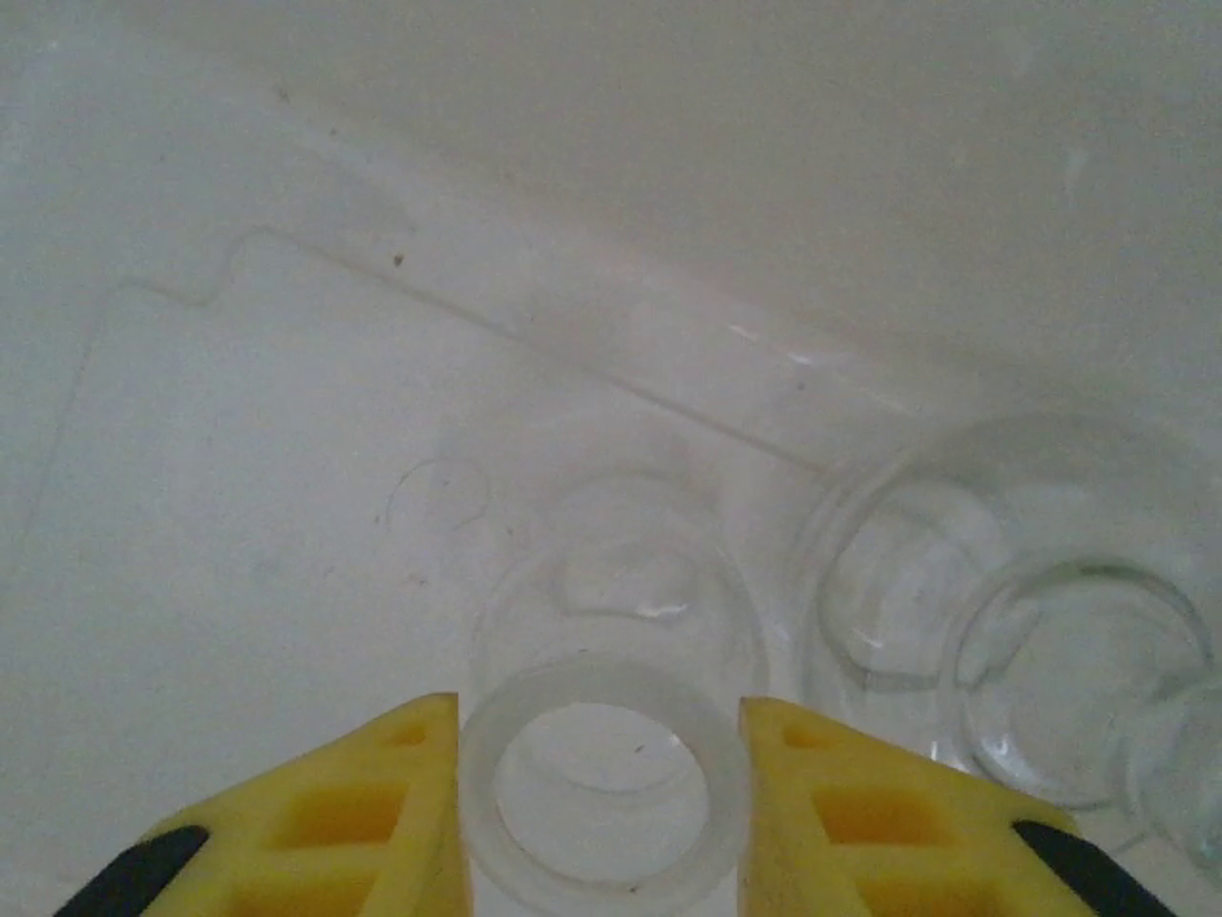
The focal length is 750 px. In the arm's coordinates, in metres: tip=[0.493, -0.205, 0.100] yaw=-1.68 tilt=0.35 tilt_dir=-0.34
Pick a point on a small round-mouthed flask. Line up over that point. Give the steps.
Small round-mouthed flask: pixel (602, 679)
Where the gripper would land: (606, 744)
Offset right in the image ≈ -0.002 m
Offset up in the image ≈ 0.016 m
Image right, in the arm's axes = (cos(yaw), sin(yaw)) = (cos(-1.68), sin(-1.68)) = (-0.109, -0.994)
Image up, in the arm's axes = (-sin(yaw), cos(yaw)) = (0.994, -0.109)
Move = offset right · image right + offset up · image up = -0.002 · (-0.109, -0.994) + 0.016 · (0.994, -0.109) = (0.016, 0.000) m
Goal = tip + move = (0.493, -0.205) + (0.016, 0.000) = (0.509, -0.205) m
Distance to move = √(0.016² + 0.000²) = 0.016 m
Lined up before the move (within 0.02 m)? 0.016 < 0.02, so yes
